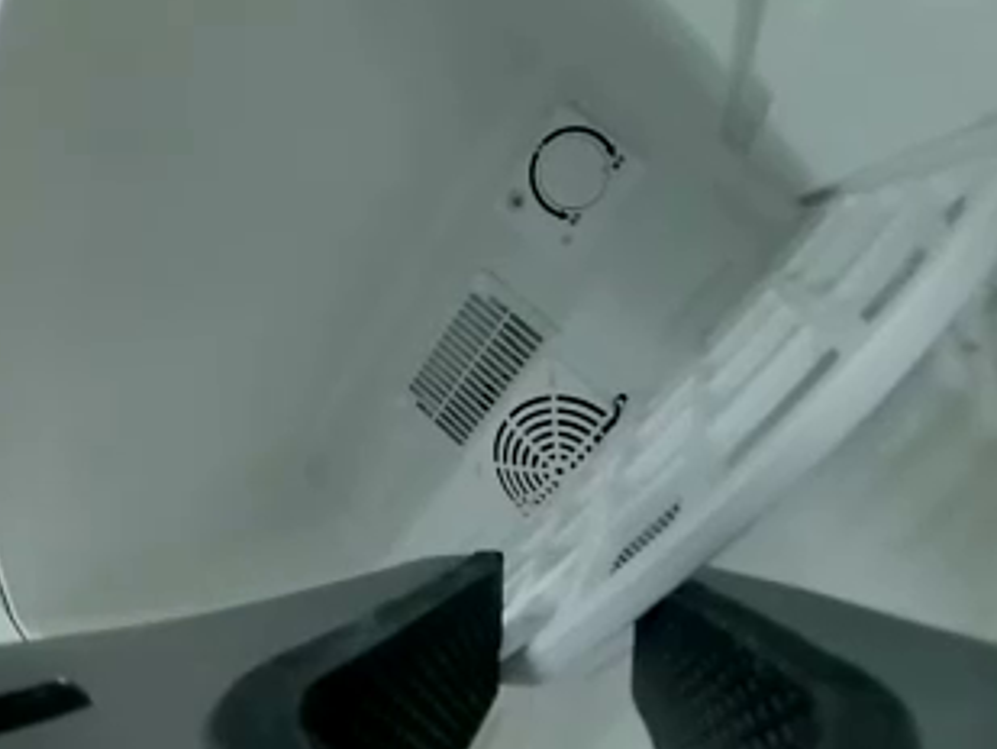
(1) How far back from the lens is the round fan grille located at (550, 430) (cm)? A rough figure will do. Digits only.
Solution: 25
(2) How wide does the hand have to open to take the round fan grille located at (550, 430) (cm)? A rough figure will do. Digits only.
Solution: 4
